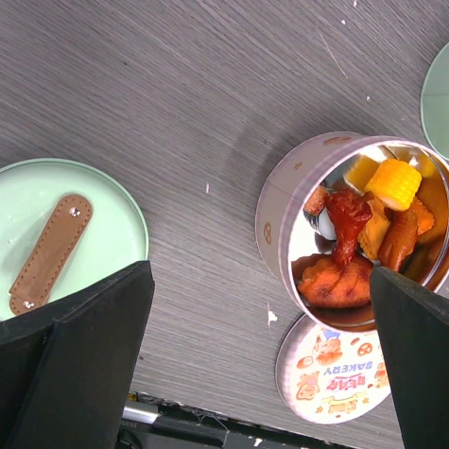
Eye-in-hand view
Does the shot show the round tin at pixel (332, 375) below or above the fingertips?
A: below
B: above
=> A
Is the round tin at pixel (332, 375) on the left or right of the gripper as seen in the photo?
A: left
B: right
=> B
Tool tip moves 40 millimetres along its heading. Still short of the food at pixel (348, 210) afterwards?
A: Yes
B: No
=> A
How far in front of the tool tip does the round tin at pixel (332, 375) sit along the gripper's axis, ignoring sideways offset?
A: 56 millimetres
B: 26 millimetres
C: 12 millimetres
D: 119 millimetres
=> B
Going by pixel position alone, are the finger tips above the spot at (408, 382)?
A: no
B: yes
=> B
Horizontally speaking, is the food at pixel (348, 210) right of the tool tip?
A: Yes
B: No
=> A
